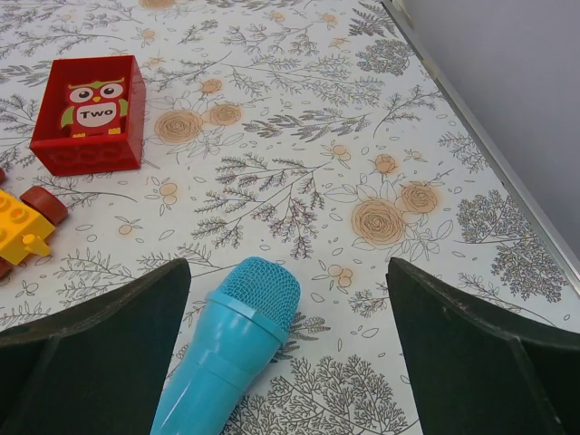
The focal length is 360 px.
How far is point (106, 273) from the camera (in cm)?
23.0
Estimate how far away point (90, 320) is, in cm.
8.3
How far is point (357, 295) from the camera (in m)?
0.230
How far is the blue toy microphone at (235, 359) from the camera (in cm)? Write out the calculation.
Actual span ≈ 3.8 cm
Opposite edges: (192, 339), (260, 371)
Apparent span = sqrt((260 - 192)^2 + (371 - 339)^2) = 75 px
Distance = focal length * actual span / apparent span = 360 * 3.8 / 75 = 18.2 cm
